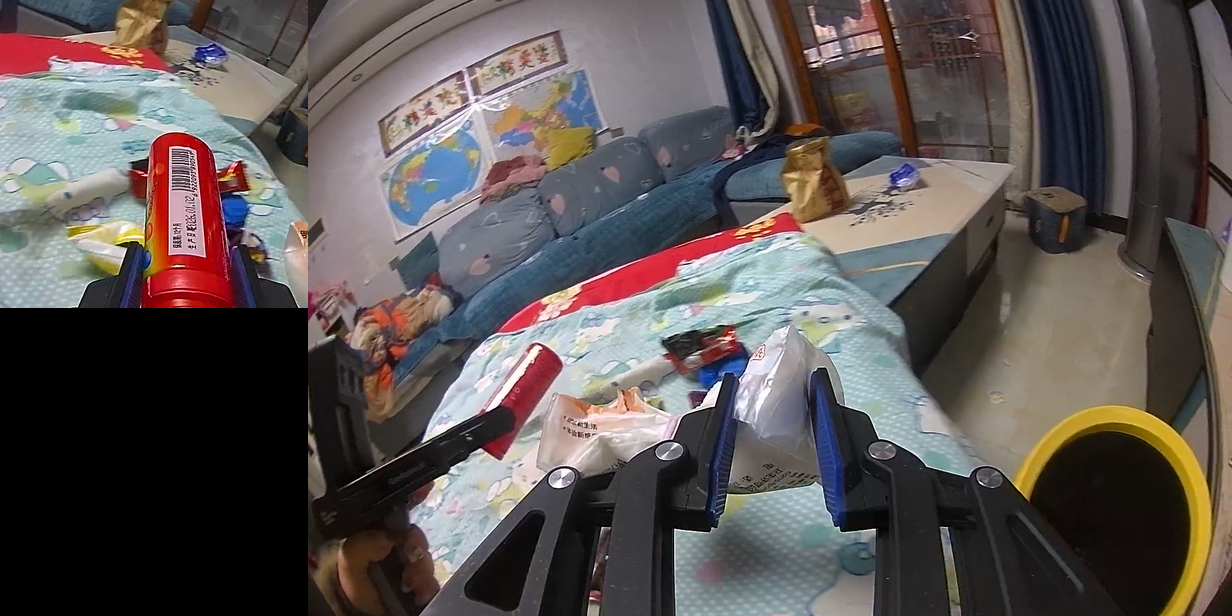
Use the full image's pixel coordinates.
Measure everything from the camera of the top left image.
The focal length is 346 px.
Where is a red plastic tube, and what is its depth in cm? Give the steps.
Pixel: (186, 227)
Edge pixels: (145, 242), (228, 242)
Size in pixels = 228 - 145 = 83 px
Actual size ≈ 2.9 cm
Depth = focal length × actual size / size in pixels = 346 × 2.9 / 83 = 12.1 cm
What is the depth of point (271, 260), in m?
0.336
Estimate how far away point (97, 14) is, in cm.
154.9
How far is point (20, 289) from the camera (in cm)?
21.4
